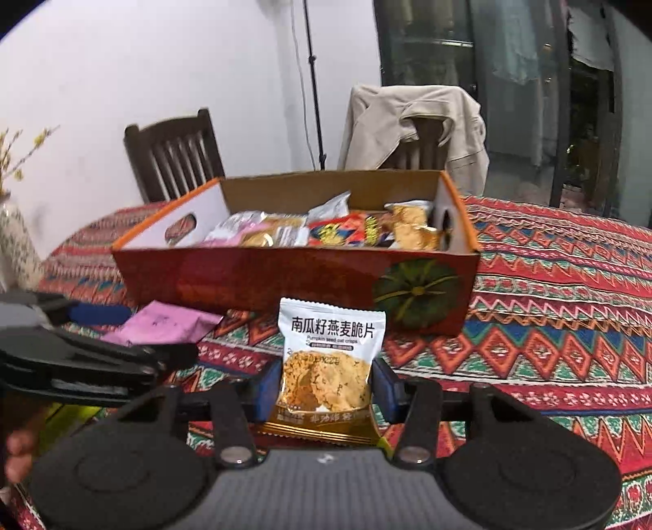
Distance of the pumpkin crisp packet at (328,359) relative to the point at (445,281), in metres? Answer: approximately 0.093 m
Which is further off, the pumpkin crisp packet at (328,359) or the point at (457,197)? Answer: the point at (457,197)
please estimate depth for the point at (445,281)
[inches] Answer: approximately 6.9 in
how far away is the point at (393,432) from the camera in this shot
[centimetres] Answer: approximately 14.7 cm
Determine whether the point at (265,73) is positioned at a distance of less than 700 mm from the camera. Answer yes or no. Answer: no
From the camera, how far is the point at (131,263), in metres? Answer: approximately 0.237 m
